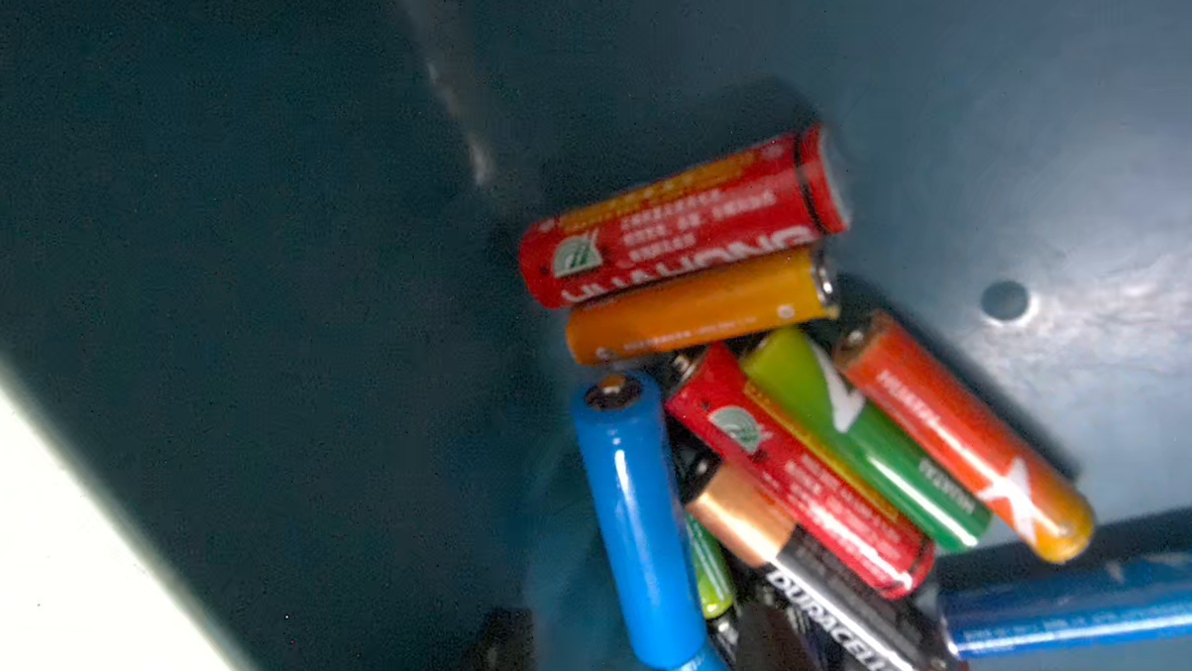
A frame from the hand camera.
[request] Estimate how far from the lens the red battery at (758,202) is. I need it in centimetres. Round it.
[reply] 9 cm
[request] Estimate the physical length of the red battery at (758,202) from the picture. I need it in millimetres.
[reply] 48 mm
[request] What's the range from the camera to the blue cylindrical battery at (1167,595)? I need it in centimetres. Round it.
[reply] 10 cm
